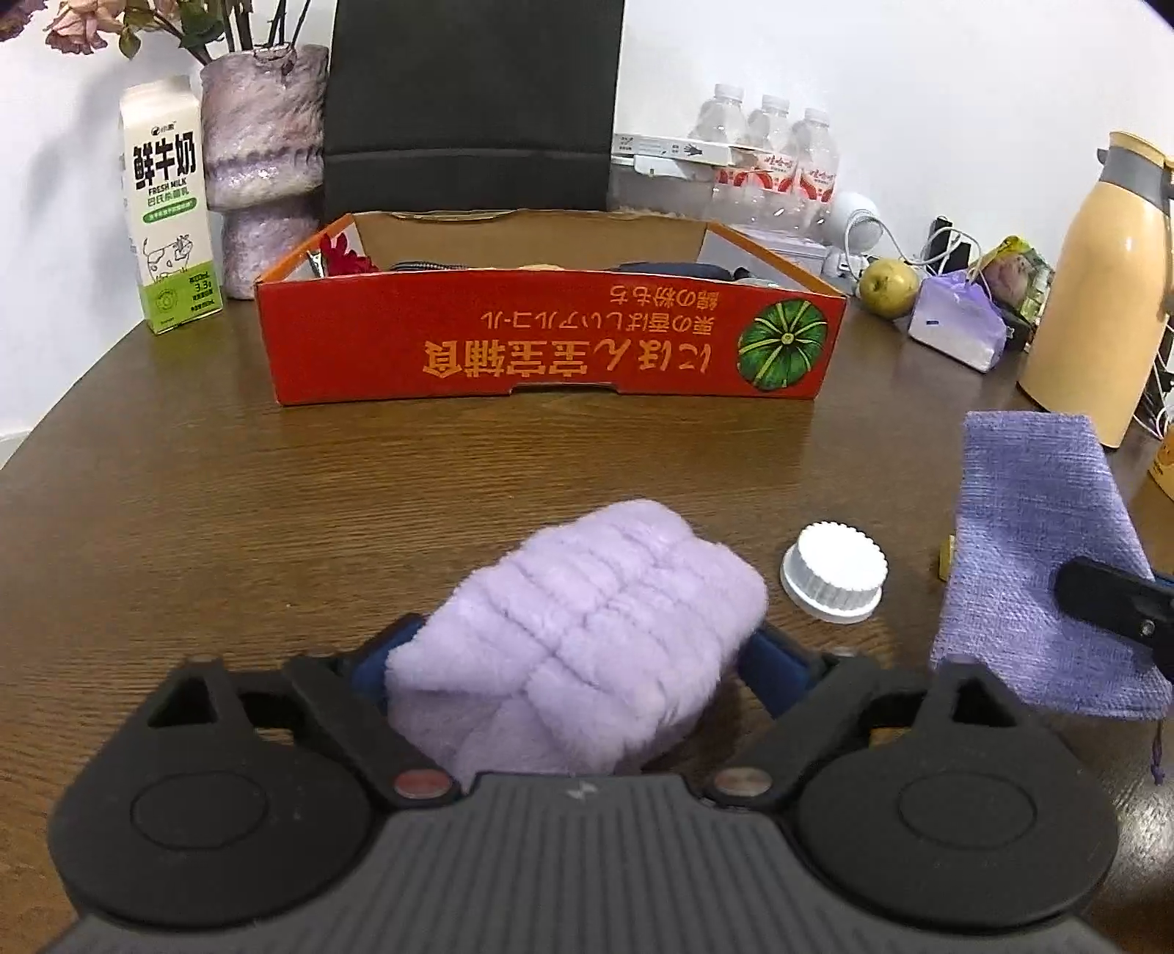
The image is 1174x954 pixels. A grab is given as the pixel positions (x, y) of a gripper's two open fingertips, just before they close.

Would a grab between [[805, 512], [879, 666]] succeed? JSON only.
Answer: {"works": true}

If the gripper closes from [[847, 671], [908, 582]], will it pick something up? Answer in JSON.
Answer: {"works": false, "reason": "slips"}

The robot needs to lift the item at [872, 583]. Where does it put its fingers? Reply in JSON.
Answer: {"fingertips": [[759, 544], [900, 619]]}

